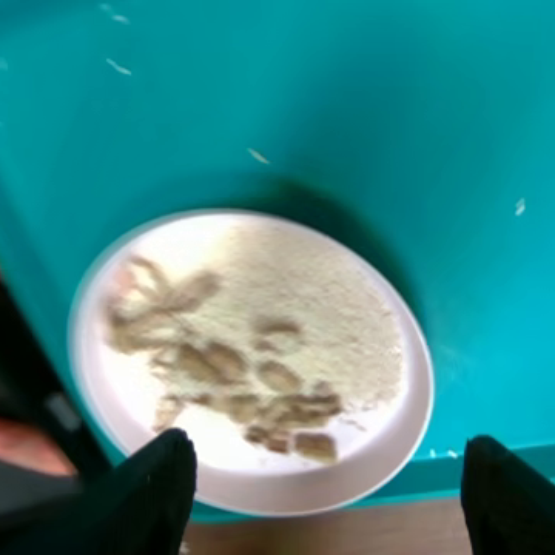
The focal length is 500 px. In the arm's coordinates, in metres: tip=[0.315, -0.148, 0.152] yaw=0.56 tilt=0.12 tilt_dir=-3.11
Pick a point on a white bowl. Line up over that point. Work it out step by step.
White bowl: pixel (255, 483)
Spot straight below the gripper: (362, 224)
Error right in the picture ~ -0.059 m
Error up in the picture ~ -0.161 m
Picture right, in the arm's axes = (cos(yaw), sin(yaw)) = (cos(0.56), sin(0.56)) = (0.847, 0.531)
Picture up, in the arm's axes = (-sin(yaw), cos(yaw)) = (-0.531, 0.847)
Move = error right * picture right + error up * picture up = -0.059 * (0.847, 0.531) + (-0.161) * (-0.531, 0.847) = (0.036, -0.168) m
New position = tip + move = (0.315, -0.148) + (0.036, -0.168) = (0.351, -0.316) m
Distance to move = sqrt(0.036**2 + (-0.168)**2) = 0.172 m
Lined up before moving (within 0.02 m)? 0.172 >= 0.02, so no
